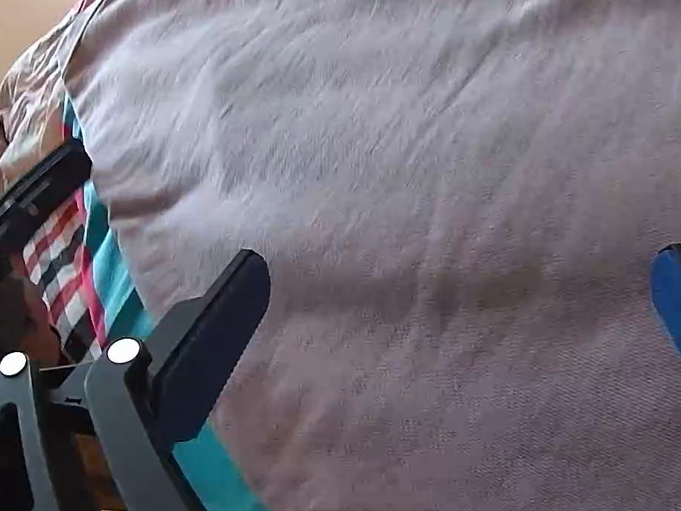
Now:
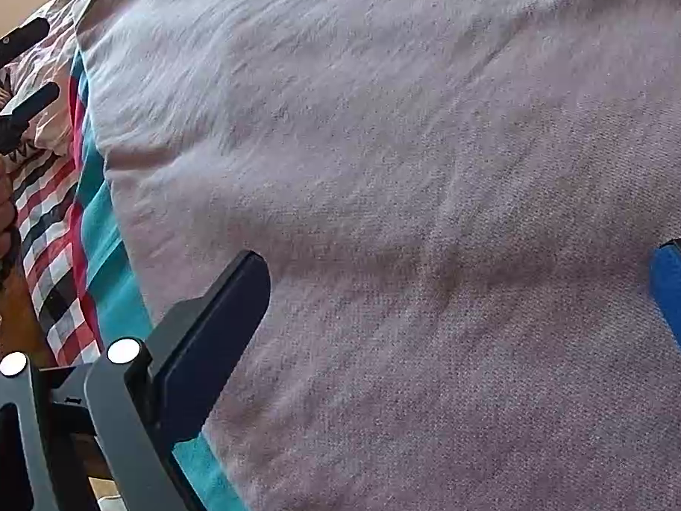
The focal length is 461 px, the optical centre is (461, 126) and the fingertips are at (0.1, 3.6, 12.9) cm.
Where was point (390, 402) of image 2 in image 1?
[401, 422]
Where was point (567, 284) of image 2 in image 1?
[556, 299]
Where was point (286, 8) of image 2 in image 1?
[264, 44]
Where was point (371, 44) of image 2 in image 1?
[350, 75]
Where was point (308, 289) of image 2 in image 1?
[315, 322]
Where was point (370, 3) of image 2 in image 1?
[345, 33]
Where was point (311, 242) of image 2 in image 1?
[313, 278]
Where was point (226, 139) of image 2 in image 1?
[222, 181]
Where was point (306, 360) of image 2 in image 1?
[322, 389]
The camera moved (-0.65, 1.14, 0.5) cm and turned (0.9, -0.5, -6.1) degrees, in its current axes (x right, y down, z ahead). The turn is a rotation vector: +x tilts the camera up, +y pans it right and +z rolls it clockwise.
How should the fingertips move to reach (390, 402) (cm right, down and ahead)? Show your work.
Match in image 1: (401, 422)
Lens distortion: too large to triangulate
Depth by eye ≈ 11.4 cm
Right of the camera ≈ -2.0 cm
Down from the camera ≈ 7.9 cm
From the fingertips = (right, down, depth) − fingertips = (-2.0, 7.9, 11.4) − (0.1, 3.6, 12.9) = (-2.1, 4.3, -1.5) cm
Between the fingers? no
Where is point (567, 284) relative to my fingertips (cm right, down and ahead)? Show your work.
Match in image 1: (556, 299)
Lens distortion: small
Without the rotation = (556, 299) rotated by (-0.9, 0.5, 6.1) degrees = (541, 317)
Parallax in y = 317 − 284 = 33 px
Pixels from centre = 317 − 126 = 191 px
Depth = (focal length × move down − pixels from centre × move ahead) ÷ parallax = (461 × 1.14 − 191 × 0.5) ÷ 33 = (525.54 − 95.5) ÷ 33 = 430.04 ÷ 33 = 13.0 cm
Right of the camera ≈ 3.2 cm
Down from the camera ≈ 4.8 cm
From the fingertips = (right, down, depth) − fingertips = (3.2, 4.8, 13.0) − (0.1, 3.6, 12.9) = (3.1, 1.2, 0.1) cm
Between the fingers? maybe
